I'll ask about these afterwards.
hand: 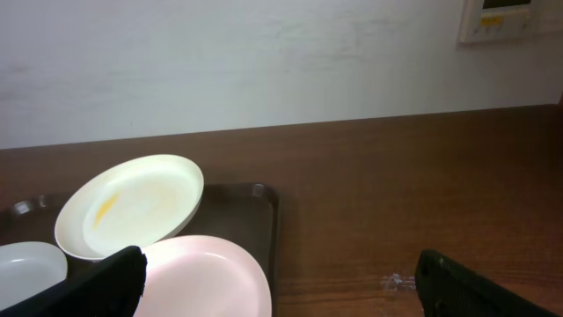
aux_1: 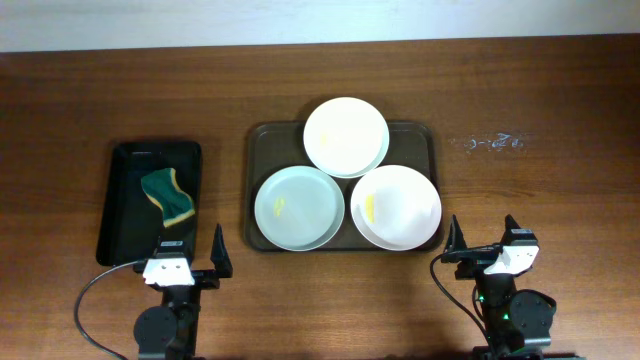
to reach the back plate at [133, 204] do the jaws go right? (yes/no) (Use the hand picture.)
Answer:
no
